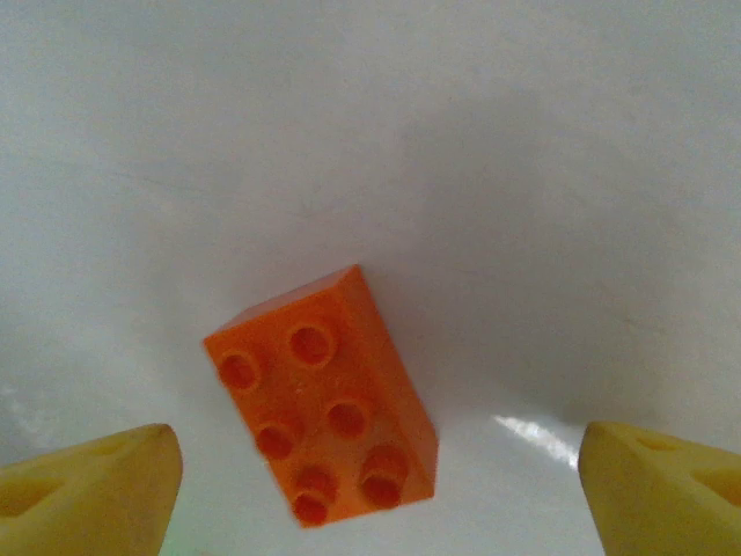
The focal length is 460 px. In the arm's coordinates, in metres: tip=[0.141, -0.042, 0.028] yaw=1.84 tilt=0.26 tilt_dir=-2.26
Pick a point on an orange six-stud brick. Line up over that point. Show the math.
Orange six-stud brick: at (325, 400)
Where the gripper would land: (378, 446)
Gap right in the image ≈ -0.010 m
Gap up in the image ≈ 0.012 m
Image right, in the arm's axes = (cos(yaw), sin(yaw)) = (cos(1.84), sin(1.84)) = (-0.266, 0.964)
Image up, in the arm's axes = (-sin(yaw), cos(yaw)) = (-0.964, -0.266)
Move = gap right × image right + gap up × image up = -0.010 × (-0.266, 0.964) + 0.012 × (-0.964, -0.266) = (-0.009, -0.013) m
New position = tip + move = (0.141, -0.042) + (-0.009, -0.013) = (0.132, -0.055) m
Distance to move = √((-0.009)² + (-0.013)²) = 0.016 m
Lined up to begin with (within 0.02 m)? 0.016 < 0.02, so yes
